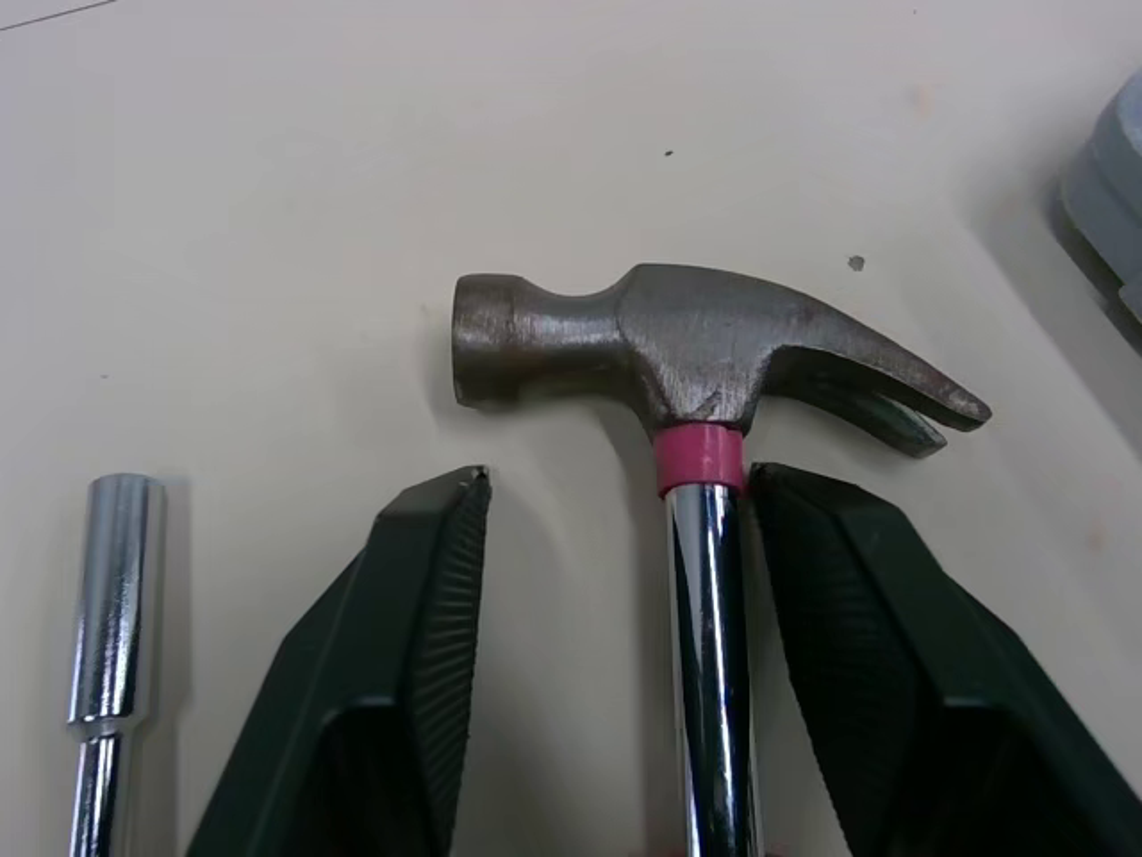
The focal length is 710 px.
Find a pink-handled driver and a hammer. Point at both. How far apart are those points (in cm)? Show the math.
Pink-handled driver: pixel (111, 591), depth ≈ 9.8 cm
Hammer: pixel (703, 349), depth ≈ 10.0 cm
Offset in the image plane ≈ 9.0 cm
Depth offset = 10.0 - 9.8 = 0.2 cm
Straight-line distance = sqrt(offset in the image plane^2 + depth offset^2) = sqrt(9.0^2 + 0.2^2) = 9.0 cm
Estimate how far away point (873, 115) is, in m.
0.13
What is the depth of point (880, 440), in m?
0.11
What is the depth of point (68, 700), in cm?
9.3
